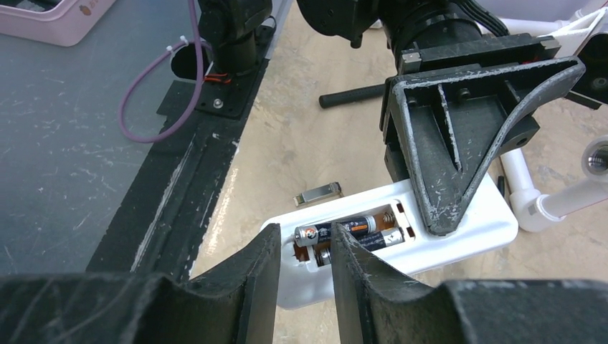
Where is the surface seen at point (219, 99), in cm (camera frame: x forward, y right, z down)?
(43.8, -12.8, -10.8)

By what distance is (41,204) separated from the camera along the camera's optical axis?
1.184ft

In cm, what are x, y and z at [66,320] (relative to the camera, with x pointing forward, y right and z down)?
(3.1, -2.4, 1.4)

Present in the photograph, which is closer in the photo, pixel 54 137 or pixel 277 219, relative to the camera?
pixel 277 219

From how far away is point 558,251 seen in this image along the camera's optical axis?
0.37 meters

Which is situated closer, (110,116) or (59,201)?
(59,201)

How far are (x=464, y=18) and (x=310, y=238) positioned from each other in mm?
175

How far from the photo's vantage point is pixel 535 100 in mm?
163

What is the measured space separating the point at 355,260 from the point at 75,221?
385mm

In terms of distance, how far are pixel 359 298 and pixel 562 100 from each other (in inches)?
23.63

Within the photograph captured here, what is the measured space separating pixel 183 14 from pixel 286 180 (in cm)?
36.8

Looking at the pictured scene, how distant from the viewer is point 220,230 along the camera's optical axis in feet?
1.18

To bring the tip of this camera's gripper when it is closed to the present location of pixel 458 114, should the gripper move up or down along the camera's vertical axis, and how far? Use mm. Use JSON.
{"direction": "up", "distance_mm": 60}

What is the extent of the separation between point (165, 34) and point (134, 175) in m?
0.26

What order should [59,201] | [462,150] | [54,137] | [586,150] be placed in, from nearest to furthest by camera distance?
[462,150] < [586,150] < [59,201] < [54,137]

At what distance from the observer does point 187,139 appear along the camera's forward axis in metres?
0.42

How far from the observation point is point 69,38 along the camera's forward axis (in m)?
0.47

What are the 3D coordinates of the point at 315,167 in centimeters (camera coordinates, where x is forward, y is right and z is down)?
(40.7, 0.8, -1.2)

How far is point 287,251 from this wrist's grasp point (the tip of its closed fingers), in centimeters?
1.5

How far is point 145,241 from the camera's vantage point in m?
0.35

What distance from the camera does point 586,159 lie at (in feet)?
0.86

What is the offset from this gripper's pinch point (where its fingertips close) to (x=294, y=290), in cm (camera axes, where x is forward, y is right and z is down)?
(0.1, -0.5, 2.9)

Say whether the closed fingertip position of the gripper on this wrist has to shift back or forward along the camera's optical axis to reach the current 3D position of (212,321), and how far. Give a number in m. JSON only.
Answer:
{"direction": "back", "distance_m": 0.100}

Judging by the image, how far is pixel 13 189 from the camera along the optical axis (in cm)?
36.7

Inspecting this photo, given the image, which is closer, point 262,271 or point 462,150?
point 262,271

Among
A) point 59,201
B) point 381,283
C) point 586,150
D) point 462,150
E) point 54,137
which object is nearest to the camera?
point 381,283

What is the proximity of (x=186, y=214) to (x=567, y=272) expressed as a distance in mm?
453
